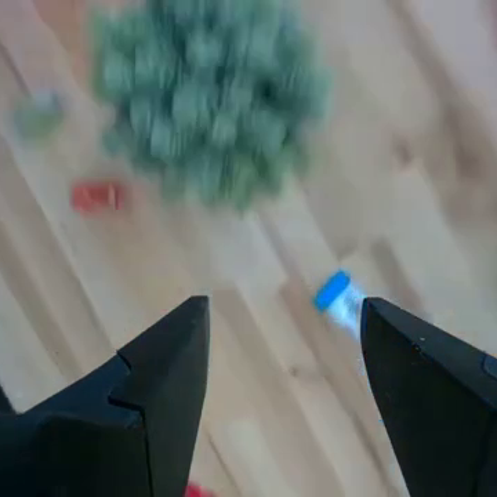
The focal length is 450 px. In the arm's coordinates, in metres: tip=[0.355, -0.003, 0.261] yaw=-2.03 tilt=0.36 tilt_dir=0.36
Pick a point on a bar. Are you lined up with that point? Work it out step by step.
Bar: at (337, 298)
Where the gripper would land: (353, 231)
Error right in the picture ≈ -0.011 m
Error up in the picture ≈ -0.055 m
Picture right, in the arm's axes = (cos(yaw), sin(yaw)) = (cos(-2.03), sin(-2.03)) = (-0.443, -0.896)
Picture up, in the arm's axes = (-sin(yaw), cos(yaw)) = (0.896, -0.443)
Move = error right * picture right + error up * picture up = -0.011 * (-0.443, -0.896) + (-0.055) * (0.896, -0.443) = (-0.044, 0.034) m
Goal = tip + move = (0.355, -0.003) + (-0.044, 0.034) = (0.311, 0.031) m
Distance to move = sqrt((-0.044)^2 + 0.034^2) = 0.056 m
Lined up (within 0.02 m)? 0.056 >= 0.02, so no
